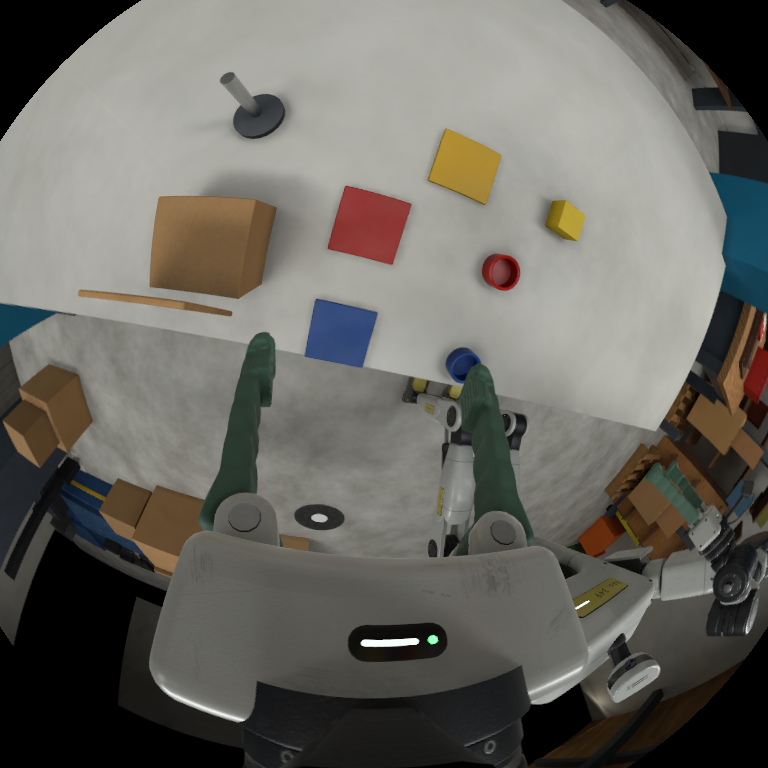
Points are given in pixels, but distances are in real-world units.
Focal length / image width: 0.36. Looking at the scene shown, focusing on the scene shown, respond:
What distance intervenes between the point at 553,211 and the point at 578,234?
53 millimetres

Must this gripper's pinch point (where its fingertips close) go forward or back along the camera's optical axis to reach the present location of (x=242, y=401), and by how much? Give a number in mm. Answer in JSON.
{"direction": "back", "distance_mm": 69}

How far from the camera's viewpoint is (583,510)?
2655 millimetres

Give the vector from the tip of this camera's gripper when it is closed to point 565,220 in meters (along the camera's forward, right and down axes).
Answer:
(0.119, 0.280, -0.235)

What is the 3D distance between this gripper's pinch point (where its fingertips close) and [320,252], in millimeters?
236

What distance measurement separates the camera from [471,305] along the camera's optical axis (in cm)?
39.0

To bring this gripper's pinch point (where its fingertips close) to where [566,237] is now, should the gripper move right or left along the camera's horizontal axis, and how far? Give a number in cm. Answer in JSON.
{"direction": "right", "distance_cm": 29.9}

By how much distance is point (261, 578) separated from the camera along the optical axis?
41 mm

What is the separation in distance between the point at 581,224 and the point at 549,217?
0.181 ft

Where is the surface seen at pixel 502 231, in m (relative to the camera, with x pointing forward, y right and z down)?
(0.334, 0.175, -0.225)

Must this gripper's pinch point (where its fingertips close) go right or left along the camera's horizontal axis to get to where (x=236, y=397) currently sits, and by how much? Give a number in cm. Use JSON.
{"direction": "left", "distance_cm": 5.7}

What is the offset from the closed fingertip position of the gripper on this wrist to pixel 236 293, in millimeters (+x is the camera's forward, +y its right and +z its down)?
(80, -152, -88)

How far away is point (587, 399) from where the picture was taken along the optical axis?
0.533m

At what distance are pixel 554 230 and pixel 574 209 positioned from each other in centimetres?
5.1

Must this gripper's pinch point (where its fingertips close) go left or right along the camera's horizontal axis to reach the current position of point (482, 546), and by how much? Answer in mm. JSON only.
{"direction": "right", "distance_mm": 36}

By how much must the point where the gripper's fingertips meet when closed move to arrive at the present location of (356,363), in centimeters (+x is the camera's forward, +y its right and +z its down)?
(23.4, -3.4, -2.1)

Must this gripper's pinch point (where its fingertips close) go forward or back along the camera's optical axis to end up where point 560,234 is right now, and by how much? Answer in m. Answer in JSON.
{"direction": "forward", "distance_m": 0.151}

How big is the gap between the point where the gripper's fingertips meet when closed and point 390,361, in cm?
24.8

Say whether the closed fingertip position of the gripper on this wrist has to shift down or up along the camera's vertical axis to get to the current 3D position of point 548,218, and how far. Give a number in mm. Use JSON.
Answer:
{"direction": "up", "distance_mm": 249}

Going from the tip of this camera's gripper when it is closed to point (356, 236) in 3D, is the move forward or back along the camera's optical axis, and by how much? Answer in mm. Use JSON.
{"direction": "forward", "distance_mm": 141}
